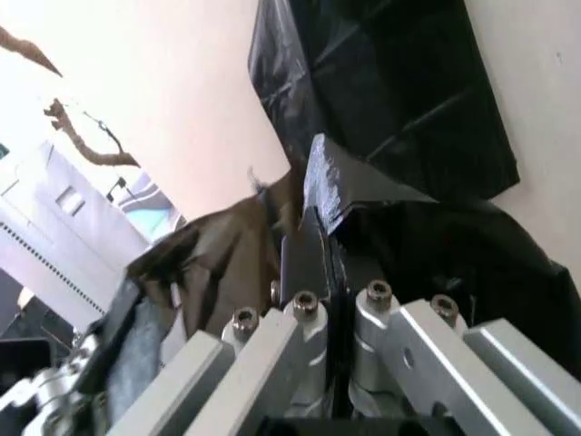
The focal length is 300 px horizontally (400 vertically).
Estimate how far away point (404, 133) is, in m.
0.402
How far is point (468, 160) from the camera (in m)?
0.399
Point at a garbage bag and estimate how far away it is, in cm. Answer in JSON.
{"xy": [384, 76], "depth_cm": 38.0}
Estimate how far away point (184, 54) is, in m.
0.525
